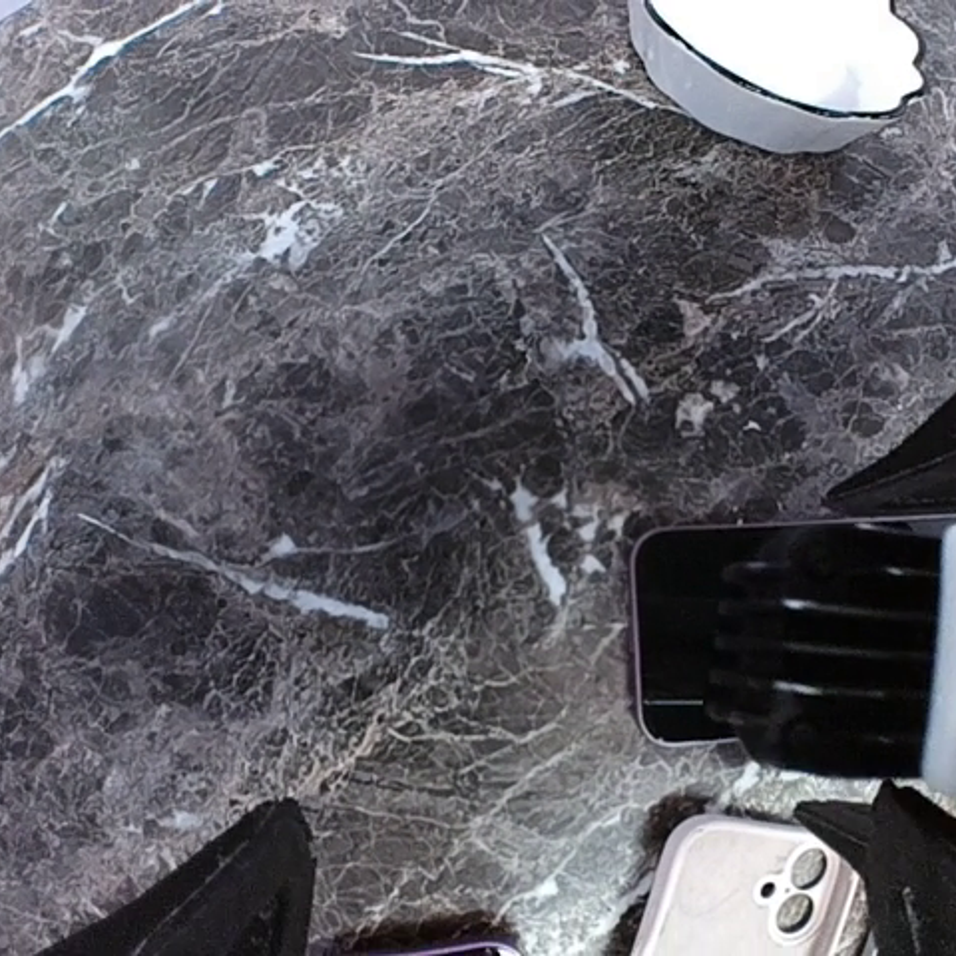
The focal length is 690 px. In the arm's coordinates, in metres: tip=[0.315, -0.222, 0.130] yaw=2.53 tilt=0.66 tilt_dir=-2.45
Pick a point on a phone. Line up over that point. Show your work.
Phone: at (747, 887)
Where the gripper would land: (516, 734)
Error right in the image ~ 0.076 m
Error up in the image ~ -0.059 m
Image right, in the arm's axes = (cos(yaw), sin(yaw)) = (cos(2.53), sin(2.53)) = (-0.819, 0.574)
Image up, in the arm's axes = (-sin(yaw), cos(yaw)) = (-0.574, -0.819)
Move = error right * image right + error up * image up = 0.076 * (-0.819, 0.574) + (-0.059) * (-0.574, -0.819) = (-0.028, 0.092) m
Goal = tip + move = (0.315, -0.222) + (-0.028, 0.092) = (0.287, -0.130) m
Length of the move = sqrt((-0.028)**2 + 0.092**2) = 0.096 m
Lined up before the move (within 0.02 m)? 0.096 >= 0.02, so no
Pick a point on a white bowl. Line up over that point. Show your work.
White bowl: at (735, 108)
Where the gripper would land: (516, 734)
Error right in the image ~ 0.078 m
Error up in the image ~ 0.221 m
Image right, in the arm's axes = (cos(yaw), sin(yaw)) = (cos(2.53), sin(2.53)) = (-0.819, 0.574)
Image up, in the arm's axes = (-sin(yaw), cos(yaw)) = (-0.574, -0.819)
Move = error right * image right + error up * image up = 0.078 * (-0.819, 0.574) + 0.221 * (-0.574, -0.819) = (-0.191, -0.136) m
Goal = tip + move = (0.315, -0.222) + (-0.191, -0.136) = (0.124, -0.358) m
Length of the move = sqrt((-0.191)**2 + (-0.136)**2) = 0.234 m
Lined up before the move (within 0.02 m)? 0.234 >= 0.02, so no
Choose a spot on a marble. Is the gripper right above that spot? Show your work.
Marble: at (367, 309)
Where the gripper would land: (516, 734)
Error right in the image ~ -0.052 m
Error up in the image ~ 0.138 m
Image right, in the arm's axes = (cos(yaw), sin(yaw)) = (cos(2.53), sin(2.53)) = (-0.819, 0.574)
Image up, in the arm's axes = (-sin(yaw), cos(yaw)) = (-0.574, -0.819)
Move = error right * image right + error up * image up = -0.052 * (-0.819, 0.574) + 0.138 * (-0.574, -0.819) = (-0.037, -0.143) m
Goal = tip + move = (0.315, -0.222) + (-0.037, -0.143) = (0.278, -0.365) m
Length of the move = sqrt((-0.037)**2 + (-0.143)**2) = 0.148 m
Lined up (within 0.02 m)? 0.148 >= 0.02, so no
